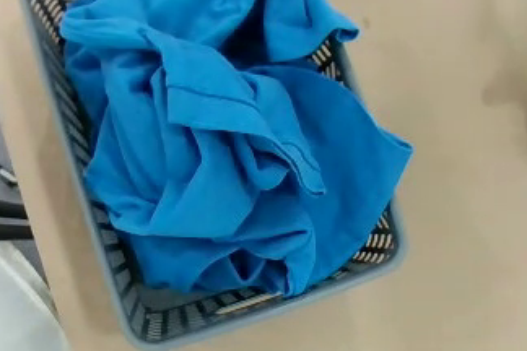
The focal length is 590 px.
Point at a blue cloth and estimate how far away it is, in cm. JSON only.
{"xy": [241, 168], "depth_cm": 38.1}
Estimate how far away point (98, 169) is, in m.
0.426
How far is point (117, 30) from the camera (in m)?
0.358
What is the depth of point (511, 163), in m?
0.557
